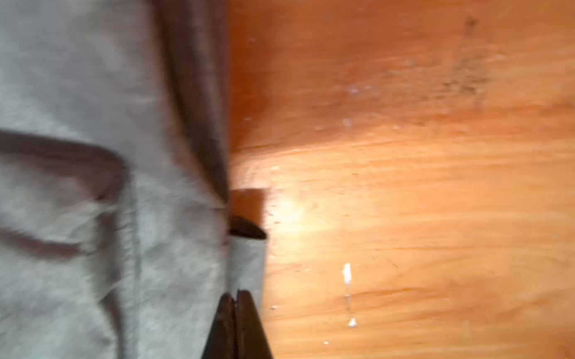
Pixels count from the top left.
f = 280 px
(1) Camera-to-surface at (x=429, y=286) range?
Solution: From where the picture was taken, the surface at (x=429, y=286) is about 179 mm away.
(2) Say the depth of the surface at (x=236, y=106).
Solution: The surface at (x=236, y=106) lies at roughly 130 mm from the camera.
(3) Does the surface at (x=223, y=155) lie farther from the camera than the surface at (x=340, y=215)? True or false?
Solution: false
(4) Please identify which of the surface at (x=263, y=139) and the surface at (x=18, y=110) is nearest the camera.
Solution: When the surface at (x=263, y=139) and the surface at (x=18, y=110) are compared by distance to the camera, the closer is the surface at (x=18, y=110).
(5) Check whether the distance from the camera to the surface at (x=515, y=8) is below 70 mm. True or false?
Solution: false
